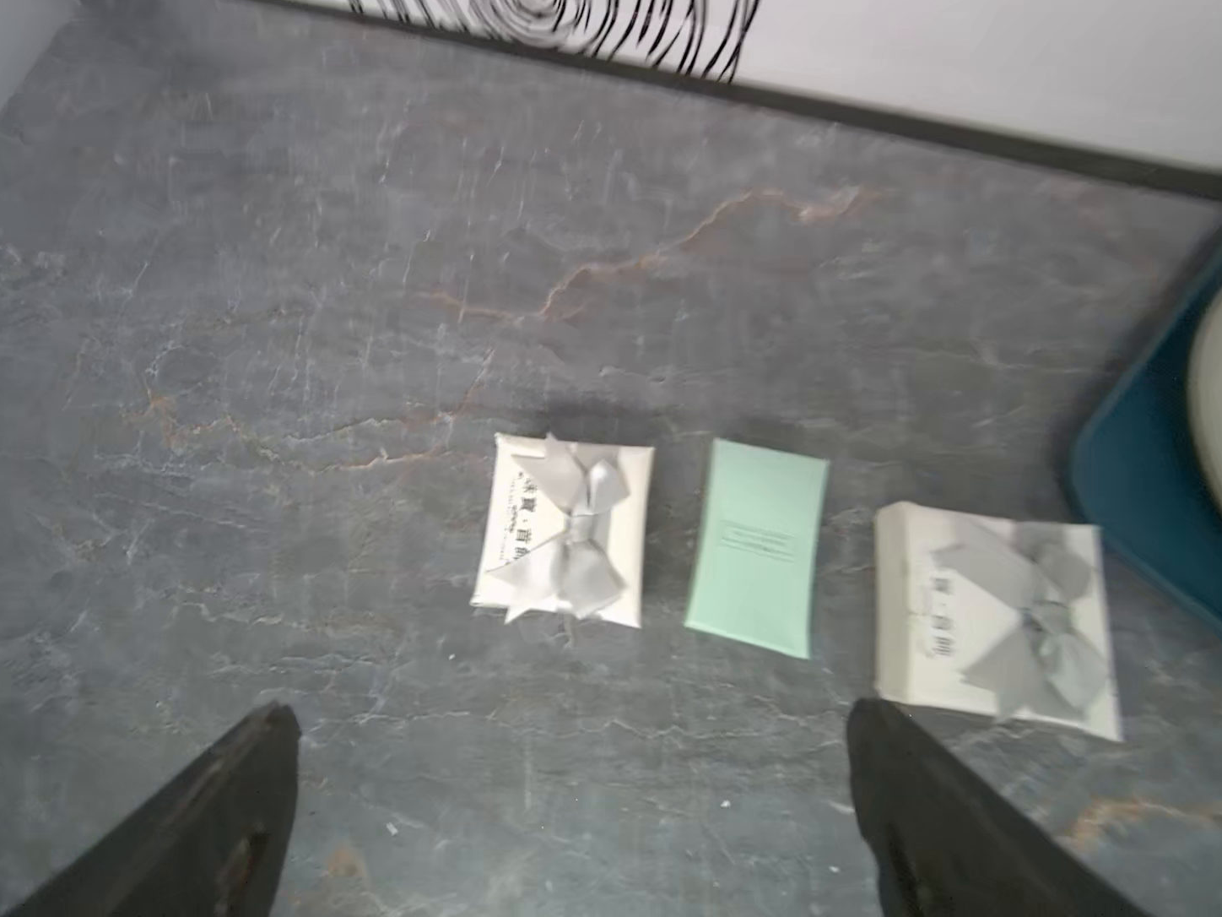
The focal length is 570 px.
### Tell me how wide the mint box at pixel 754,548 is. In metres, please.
Something like 0.049 metres.

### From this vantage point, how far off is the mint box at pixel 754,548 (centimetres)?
24.6 centimetres, roughly.

